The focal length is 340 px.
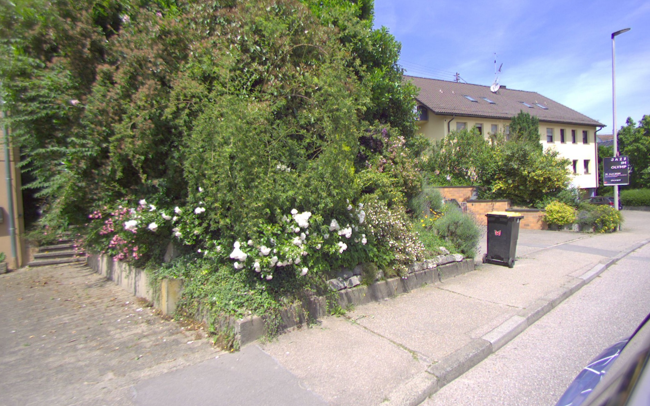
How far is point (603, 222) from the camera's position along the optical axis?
46.8ft

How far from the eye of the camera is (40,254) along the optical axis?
8395mm

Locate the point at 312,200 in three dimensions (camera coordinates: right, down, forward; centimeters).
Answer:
(-15, -3, 387)

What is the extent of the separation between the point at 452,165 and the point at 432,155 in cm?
161

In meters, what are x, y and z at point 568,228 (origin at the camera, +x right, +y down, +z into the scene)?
(10.70, 1.10, 15.11)

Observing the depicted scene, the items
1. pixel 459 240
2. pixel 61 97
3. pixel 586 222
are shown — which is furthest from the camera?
pixel 586 222

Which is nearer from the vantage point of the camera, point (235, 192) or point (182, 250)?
point (235, 192)

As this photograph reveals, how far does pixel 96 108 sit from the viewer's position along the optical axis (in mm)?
3850

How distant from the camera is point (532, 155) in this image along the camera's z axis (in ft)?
54.4

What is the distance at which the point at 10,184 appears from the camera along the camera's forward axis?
8148 millimetres

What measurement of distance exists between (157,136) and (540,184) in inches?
680

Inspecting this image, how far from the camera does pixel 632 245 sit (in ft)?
34.7

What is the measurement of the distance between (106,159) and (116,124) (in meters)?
0.74

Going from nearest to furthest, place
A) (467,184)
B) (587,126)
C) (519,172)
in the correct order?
(519,172), (467,184), (587,126)

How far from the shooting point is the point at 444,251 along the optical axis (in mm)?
5974

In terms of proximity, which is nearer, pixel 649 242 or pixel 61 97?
pixel 61 97

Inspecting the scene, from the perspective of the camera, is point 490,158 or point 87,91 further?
point 490,158

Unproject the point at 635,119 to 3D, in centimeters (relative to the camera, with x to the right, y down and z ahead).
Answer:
(2913, -756, 3213)

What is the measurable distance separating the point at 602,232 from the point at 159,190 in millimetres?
16331

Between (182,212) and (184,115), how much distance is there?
112cm

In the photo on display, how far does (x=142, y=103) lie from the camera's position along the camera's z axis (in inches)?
143

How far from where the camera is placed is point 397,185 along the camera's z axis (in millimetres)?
7024

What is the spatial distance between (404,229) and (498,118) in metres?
26.3
